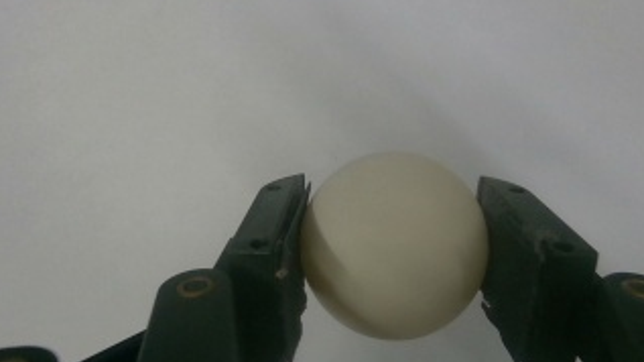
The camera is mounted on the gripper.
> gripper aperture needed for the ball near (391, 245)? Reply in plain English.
The breadth of the ball near (391, 245) is about 0.037 m.
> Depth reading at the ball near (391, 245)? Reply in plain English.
The ball near (391, 245) appears at a camera distance of 0.084 m.
